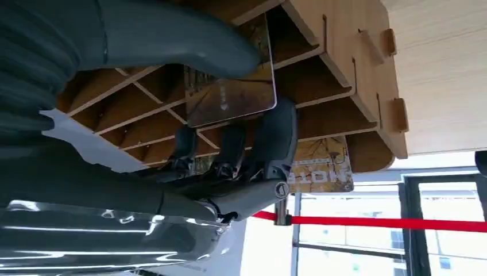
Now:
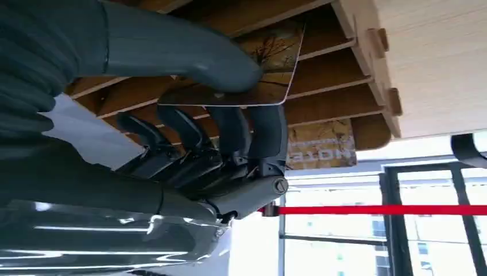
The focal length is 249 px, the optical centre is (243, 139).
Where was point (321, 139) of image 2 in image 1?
[314, 159]
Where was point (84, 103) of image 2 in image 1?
[81, 121]
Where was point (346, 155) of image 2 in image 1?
[340, 178]
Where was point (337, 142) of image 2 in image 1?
[332, 163]
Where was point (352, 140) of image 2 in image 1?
[348, 161]
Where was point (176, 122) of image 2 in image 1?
moved
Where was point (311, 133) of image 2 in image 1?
[305, 152]
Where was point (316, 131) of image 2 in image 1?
[310, 150]
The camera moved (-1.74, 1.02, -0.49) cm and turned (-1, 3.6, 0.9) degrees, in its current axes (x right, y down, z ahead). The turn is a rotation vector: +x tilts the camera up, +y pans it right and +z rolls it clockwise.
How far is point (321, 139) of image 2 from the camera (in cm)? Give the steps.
Same point in image 1: (314, 159)
Lens distortion: small
Without the rotation = (314, 159) rotated by (1, -3.6, -0.9) degrees = (298, 153)
Disparity in x = 298 − 321 = -23 px
Pixels from centre = 298 − 243 = 55 px
Depth = (focal length × move right − pixels from centre × move ahead) / disparity = (249 × (-1.74) − 55 × (-0.49)) / (-23) = (-433.26 − (-26.95)) / (-23) = -406.31 / (-23) = 17.7 cm
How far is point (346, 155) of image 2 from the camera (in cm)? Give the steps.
Same point in image 1: (340, 178)
Lens distortion: small
Without the rotation = (340, 178) rotated by (1, -3.6, -0.9) degrees = (323, 171)
Disparity in x = 323 − 346 = -23 px
Pixels from centre = 323 − 243 = 80 px
Depth = (focal length × move right − pixels from centre × move ahead) / disparity = (249 × (-1.74) − 80 × (-0.49)) / (-23) = (-433.26 − (-39.2)) / (-23) = -394.06 / (-23) = 17.1 cm
